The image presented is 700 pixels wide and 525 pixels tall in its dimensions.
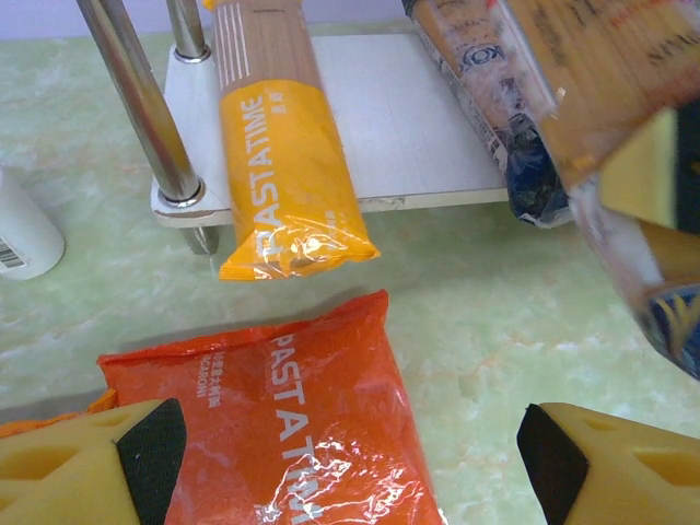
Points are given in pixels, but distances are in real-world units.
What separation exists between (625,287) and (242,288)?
0.251 meters

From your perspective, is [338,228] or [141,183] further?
[141,183]

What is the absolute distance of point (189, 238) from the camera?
1.068 ft

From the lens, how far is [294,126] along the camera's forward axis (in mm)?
282

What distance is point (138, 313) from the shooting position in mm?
310

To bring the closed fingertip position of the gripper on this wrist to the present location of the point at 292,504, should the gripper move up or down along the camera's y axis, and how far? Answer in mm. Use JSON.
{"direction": "down", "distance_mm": 87}

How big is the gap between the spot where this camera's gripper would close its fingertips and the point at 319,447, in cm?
13.6

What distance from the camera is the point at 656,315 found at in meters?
0.140

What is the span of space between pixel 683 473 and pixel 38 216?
0.367 metres

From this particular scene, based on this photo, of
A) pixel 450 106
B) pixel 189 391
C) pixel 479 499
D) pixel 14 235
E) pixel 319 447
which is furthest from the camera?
pixel 450 106

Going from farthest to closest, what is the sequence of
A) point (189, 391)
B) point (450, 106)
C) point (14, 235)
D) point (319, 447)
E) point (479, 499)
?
point (450, 106)
point (14, 235)
point (479, 499)
point (189, 391)
point (319, 447)

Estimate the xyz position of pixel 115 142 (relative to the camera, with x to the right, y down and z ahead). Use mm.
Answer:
(-219, -112, 398)

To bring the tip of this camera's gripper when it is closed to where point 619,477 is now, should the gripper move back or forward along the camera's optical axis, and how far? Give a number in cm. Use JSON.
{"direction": "back", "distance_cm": 3.4}

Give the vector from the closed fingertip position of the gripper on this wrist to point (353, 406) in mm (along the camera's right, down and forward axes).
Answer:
(1, 46, 132)

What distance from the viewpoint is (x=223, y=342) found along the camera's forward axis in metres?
0.275

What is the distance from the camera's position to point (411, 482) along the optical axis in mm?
218

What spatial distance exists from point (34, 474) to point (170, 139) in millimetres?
213

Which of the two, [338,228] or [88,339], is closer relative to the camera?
[338,228]

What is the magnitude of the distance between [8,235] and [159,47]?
29.8 cm

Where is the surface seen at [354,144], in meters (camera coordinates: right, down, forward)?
(0.004, -0.088, 0.322)

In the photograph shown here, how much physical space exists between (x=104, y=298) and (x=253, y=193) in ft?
0.509

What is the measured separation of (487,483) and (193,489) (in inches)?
6.80

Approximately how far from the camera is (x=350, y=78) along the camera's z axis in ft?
1.198

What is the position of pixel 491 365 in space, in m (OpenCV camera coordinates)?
(0.101, 0.074, 0.304)

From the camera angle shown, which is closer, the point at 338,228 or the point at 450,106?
the point at 338,228

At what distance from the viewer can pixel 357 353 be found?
0.246 m

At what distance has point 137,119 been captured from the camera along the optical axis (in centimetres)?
22.5
